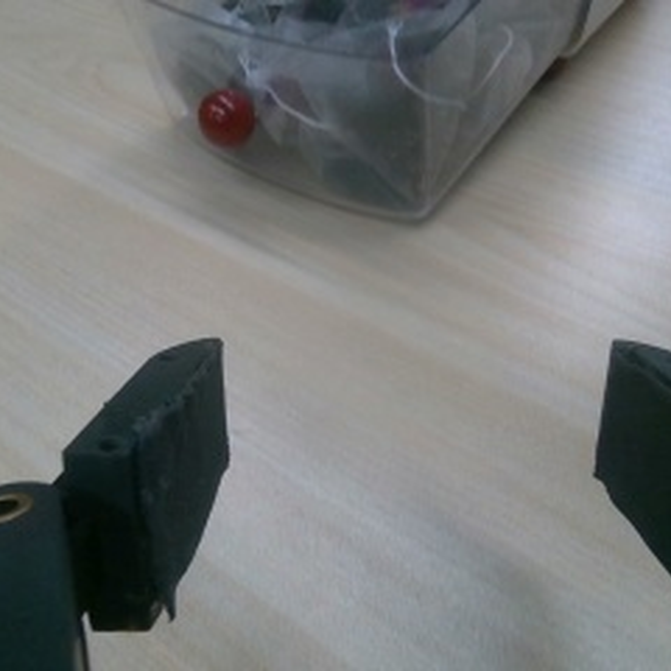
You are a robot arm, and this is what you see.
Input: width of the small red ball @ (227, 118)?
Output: Roughly 1.7 centimeters.
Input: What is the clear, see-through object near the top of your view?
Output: It is a transparent plastic container with things inside it.
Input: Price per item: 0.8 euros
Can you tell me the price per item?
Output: 0.8 euros
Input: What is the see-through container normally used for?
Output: Holding or storing small items
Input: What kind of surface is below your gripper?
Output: It is a light surface with a wood-grain look.
